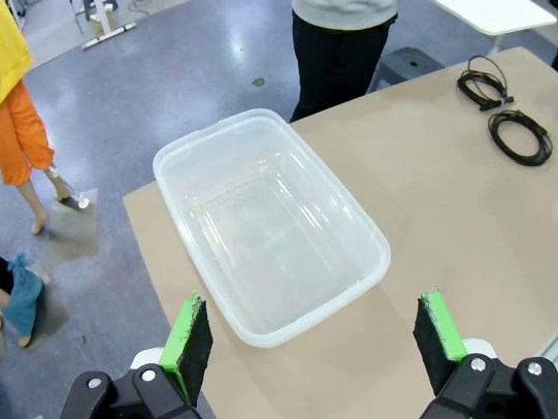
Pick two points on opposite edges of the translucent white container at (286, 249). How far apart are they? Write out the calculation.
True size ~ 21.4 cm
Edges: (194, 263), (337, 177)
Apparent size = sqrt((337 - 194)**2 + (263 - 177)**2) = 167 px
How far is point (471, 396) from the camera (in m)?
0.080
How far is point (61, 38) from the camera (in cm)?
261.5
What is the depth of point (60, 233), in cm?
156.4
